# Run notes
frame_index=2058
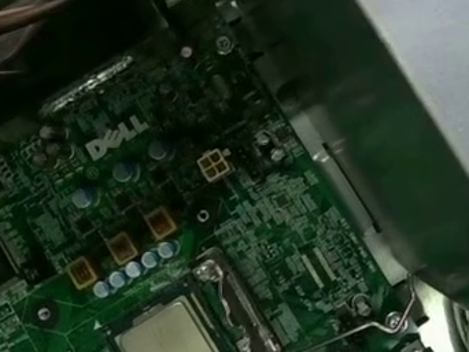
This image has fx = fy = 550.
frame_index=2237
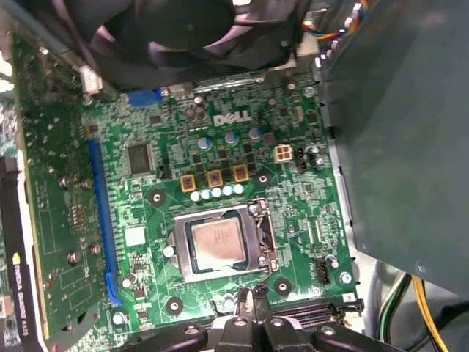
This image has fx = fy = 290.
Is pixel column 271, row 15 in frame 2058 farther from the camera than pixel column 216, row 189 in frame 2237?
No

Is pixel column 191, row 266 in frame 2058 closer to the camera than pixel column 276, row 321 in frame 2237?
No

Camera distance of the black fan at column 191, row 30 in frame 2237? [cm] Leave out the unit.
11.3

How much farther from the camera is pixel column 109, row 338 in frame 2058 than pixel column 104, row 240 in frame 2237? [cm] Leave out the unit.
3.2

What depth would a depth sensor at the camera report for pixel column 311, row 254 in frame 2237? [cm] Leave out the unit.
20.1

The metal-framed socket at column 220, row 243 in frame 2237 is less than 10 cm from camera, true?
No

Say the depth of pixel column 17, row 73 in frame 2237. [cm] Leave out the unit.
13.8

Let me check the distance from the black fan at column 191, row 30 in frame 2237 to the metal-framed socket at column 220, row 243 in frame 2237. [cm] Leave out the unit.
13.0

